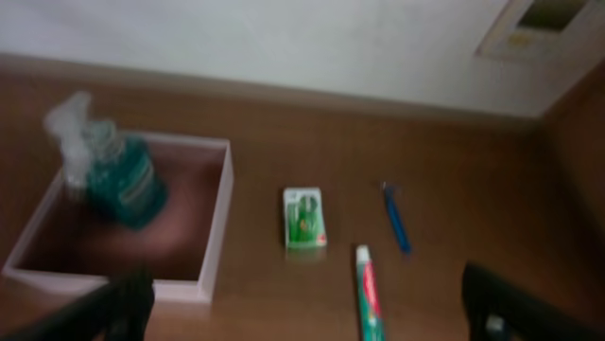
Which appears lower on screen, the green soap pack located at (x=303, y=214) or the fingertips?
The fingertips
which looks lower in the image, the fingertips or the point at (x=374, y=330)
The point at (x=374, y=330)
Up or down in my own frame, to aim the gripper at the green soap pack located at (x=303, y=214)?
Down
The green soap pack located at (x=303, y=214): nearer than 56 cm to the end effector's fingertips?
Yes
